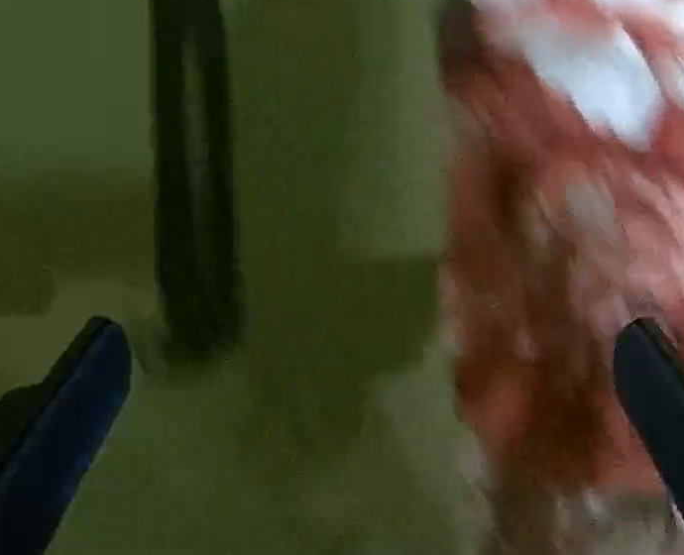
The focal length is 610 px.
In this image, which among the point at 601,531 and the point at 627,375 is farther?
the point at 601,531

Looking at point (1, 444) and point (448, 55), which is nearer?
point (1, 444)

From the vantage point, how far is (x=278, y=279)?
0.508 feet

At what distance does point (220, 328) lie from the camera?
0.153m

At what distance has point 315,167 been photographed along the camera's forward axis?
157 mm

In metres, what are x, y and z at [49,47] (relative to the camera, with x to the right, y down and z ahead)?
(-0.085, -0.062, 0.151)

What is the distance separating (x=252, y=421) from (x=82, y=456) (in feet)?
0.204

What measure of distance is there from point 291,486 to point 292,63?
0.369 feet

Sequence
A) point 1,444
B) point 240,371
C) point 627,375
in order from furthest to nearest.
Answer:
point 240,371 → point 627,375 → point 1,444

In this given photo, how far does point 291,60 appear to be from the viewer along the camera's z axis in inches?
6.21

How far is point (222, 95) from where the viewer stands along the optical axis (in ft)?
0.509

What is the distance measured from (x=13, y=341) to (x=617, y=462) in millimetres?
172

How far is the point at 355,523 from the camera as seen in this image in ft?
0.504

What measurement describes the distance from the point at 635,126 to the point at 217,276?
132 mm

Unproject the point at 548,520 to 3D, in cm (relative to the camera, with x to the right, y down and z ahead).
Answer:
(5.7, 7.3, 16.0)

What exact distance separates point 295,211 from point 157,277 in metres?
0.040

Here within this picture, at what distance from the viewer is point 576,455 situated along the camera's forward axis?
0.530 ft

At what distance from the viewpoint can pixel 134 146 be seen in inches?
5.99

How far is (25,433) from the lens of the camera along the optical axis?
7.9 centimetres

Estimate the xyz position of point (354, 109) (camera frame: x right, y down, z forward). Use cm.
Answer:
(0.3, -4.5, 15.9)

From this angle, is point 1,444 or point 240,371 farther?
point 240,371

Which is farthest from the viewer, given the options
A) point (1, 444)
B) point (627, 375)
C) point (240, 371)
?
point (240, 371)

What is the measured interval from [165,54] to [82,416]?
0.103 metres
